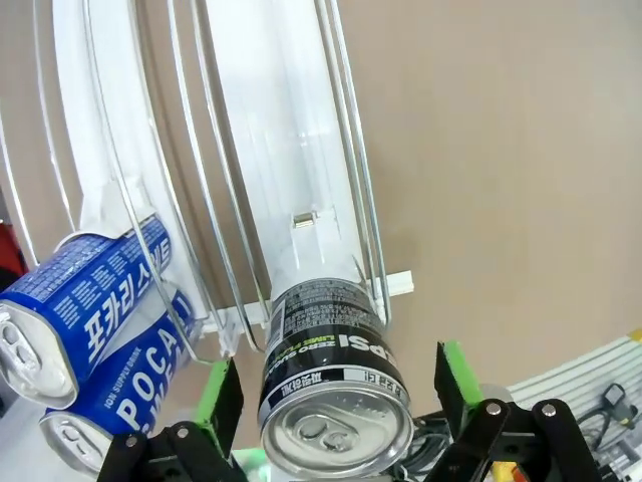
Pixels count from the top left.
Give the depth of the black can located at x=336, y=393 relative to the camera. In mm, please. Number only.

109

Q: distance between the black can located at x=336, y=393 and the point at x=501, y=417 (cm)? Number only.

5.1

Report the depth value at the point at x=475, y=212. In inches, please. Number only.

9.7

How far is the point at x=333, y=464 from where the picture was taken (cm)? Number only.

11.9

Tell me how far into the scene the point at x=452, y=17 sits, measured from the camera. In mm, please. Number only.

198

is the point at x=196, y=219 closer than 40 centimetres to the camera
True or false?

True.

